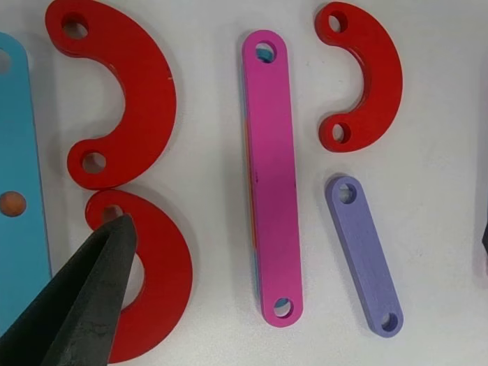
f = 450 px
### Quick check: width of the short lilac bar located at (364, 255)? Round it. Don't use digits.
two centimetres

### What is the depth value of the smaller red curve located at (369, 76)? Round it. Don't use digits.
twenty-two centimetres

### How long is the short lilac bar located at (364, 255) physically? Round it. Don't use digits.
nine centimetres

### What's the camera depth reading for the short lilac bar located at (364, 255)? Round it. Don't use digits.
twenty-two centimetres

